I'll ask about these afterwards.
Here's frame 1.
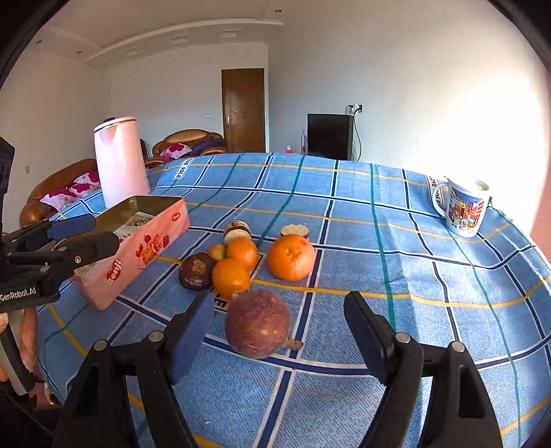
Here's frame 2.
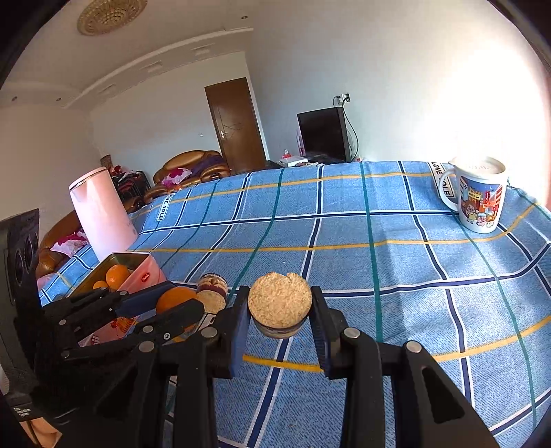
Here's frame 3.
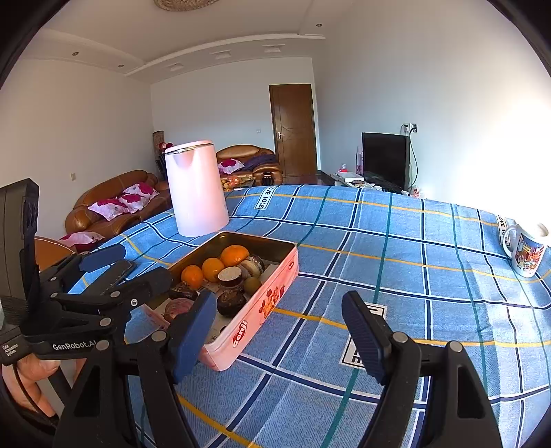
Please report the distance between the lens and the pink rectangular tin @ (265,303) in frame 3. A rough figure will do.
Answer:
Approximately 24 cm.
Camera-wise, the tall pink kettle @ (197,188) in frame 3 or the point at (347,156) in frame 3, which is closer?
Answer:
The tall pink kettle @ (197,188) in frame 3.
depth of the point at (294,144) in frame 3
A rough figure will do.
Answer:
Approximately 418 cm.
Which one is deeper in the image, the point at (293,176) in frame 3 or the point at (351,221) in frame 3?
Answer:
The point at (293,176) in frame 3.
